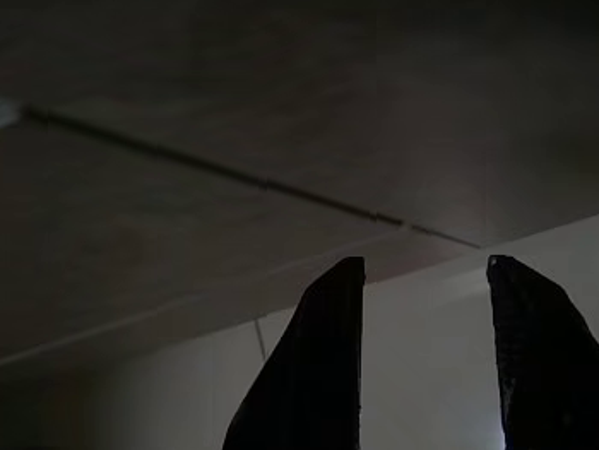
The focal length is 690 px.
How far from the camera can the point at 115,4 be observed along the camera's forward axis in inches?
3.88

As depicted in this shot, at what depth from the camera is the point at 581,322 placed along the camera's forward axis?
86 mm

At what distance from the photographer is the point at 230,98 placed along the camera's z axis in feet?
0.459

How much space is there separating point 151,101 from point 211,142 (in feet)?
0.100

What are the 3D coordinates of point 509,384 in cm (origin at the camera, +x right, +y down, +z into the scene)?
(2.7, 2.1, 8.6)

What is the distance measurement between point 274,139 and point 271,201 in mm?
54

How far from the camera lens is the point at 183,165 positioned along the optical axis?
17.2 cm

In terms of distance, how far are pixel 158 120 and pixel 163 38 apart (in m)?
0.035

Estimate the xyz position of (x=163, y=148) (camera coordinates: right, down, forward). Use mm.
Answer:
(-31, -18, 161)

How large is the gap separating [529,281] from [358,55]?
0.060 metres

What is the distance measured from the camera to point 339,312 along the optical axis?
0.091 metres

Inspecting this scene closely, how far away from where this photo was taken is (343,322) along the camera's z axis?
0.294 feet

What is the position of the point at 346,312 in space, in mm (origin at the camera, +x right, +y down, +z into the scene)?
(7, 12, 92)

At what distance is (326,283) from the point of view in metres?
0.099

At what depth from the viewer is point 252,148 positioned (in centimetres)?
17.3

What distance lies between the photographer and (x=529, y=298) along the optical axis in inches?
3.53
